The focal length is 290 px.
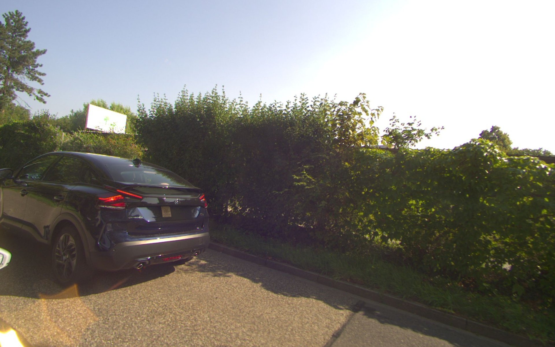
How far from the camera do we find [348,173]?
18.8 ft

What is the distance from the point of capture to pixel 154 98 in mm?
8700

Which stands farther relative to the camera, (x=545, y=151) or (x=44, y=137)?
(x=545, y=151)

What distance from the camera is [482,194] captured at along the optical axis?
439cm

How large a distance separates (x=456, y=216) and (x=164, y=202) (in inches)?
174

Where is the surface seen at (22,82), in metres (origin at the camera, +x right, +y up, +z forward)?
(-33.40, 12.36, 37.24)

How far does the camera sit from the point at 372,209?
207 inches

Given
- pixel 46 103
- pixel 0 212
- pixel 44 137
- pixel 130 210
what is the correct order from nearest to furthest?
1. pixel 130 210
2. pixel 0 212
3. pixel 44 137
4. pixel 46 103

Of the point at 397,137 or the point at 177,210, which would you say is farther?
the point at 397,137

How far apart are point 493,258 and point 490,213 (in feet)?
2.25

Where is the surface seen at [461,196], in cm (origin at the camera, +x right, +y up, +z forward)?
(293, -24, 456)

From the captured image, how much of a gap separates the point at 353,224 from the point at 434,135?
2092 mm

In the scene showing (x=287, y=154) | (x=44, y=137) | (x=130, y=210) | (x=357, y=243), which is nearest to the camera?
(x=130, y=210)

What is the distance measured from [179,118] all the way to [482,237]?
7.15m

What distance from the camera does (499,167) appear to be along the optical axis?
4569mm

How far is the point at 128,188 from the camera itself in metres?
3.18

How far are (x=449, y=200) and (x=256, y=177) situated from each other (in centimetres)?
393

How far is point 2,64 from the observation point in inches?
1361

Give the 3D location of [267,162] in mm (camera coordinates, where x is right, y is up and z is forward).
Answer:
(-261, 414, 6539)

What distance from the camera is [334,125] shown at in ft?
20.2

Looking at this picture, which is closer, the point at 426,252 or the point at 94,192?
the point at 94,192

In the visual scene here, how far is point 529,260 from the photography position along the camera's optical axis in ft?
14.5

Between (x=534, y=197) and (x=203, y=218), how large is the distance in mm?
4877
